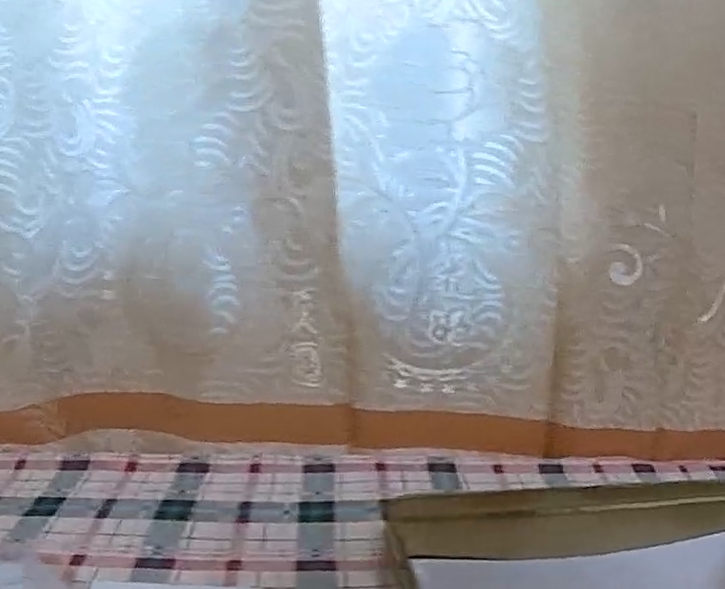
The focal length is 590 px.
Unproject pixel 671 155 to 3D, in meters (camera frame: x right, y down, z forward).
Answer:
(0.224, -0.115, 0.381)

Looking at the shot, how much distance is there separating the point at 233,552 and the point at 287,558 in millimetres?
29

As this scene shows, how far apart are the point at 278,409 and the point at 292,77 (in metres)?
0.224

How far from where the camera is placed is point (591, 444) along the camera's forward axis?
0.428 m

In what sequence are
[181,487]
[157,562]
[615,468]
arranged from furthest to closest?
[615,468] → [181,487] → [157,562]

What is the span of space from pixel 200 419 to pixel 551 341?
10.13 inches

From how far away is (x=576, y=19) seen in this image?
0.372 metres

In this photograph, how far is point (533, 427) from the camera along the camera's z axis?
16.60 inches

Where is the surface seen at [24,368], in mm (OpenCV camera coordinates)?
(-244, 42, 374)

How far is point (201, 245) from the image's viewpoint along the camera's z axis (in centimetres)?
37.4

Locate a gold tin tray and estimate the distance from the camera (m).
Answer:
(562, 498), 0.275 m

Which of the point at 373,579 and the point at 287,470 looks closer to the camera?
the point at 373,579

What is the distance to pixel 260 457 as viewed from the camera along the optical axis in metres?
0.388

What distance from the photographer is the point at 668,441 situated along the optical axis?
43.2 centimetres

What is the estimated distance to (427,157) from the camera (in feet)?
1.215

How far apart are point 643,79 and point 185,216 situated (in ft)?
1.096

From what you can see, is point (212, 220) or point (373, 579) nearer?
point (373, 579)

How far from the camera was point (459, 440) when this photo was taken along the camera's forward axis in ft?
1.373
